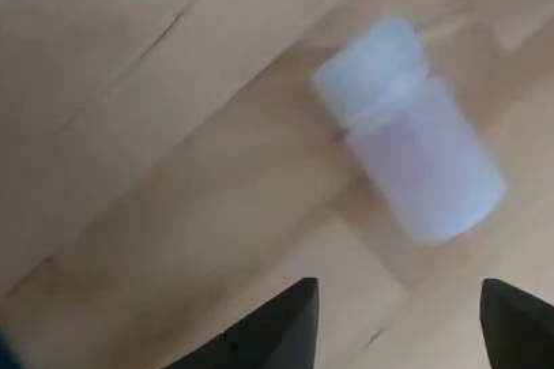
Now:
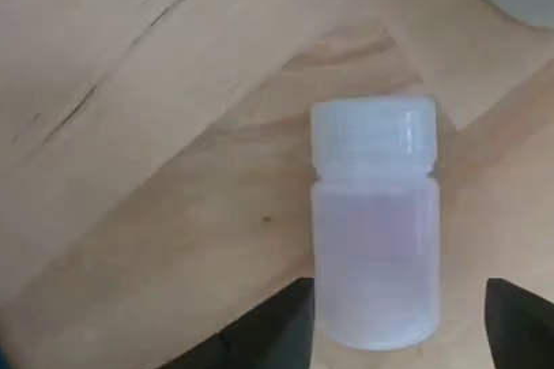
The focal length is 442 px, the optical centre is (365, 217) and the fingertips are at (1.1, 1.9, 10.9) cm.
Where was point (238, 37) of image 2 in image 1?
out of view
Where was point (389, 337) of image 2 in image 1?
[456, 221]
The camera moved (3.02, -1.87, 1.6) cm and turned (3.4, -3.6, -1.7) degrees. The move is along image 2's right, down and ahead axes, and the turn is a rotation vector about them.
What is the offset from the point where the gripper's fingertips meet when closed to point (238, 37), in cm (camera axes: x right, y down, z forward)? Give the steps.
Match in image 1: out of view, so can't triangulate
Estimated depth ~ 12.0 cm
Right of the camera = (x - centre x) * depth / focal length = (238 - 365) * 12.0 / 442 = -3.4 cm
Down from the camera = (y - centre y) * depth / focal length = (37 - 217) * 12.0 / 442 = -4.9 cm
From the fingertips = (right, down, depth) - fingertips = (-3.4, -4.9, 12.0) - (1.1, 1.9, 10.9) = (-4.5, -6.8, 1.1) cm
Between the fingers? no
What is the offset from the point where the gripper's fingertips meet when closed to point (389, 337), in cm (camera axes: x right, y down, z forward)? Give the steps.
Match in image 1: (456, 221)
Lens distortion: small
Without the rotation = (456, 221) rotated by (-3.4, 3.6, 1.7) degrees = (485, 251)
Parallax in x = 485 - 389 = 96 px
Pixels from centre = 485 - 365 = 120 px
Depth = (focal length * move right - pixels from centre * move ahead) / parallax = (442 * 3.02 - 120 * 1.6) / 96 = (1334.84 - 192) / 96 = 1142.84 / 96 = 11.9 cm
Right of the camera = (x - centre x) * depth / focal length = (389 - 365) * 11.9 / 442 = 0.6 cm
Down from the camera = (y - centre y) * depth / focal length = (337 - 217) * 11.9 / 442 = 3.2 cm
From the fingertips = (right, down, depth) - fingertips = (0.6, 3.2, 11.9) - (1.1, 1.9, 10.9) = (-0.5, 1.3, 1.0) cm
Between the fingers? maybe
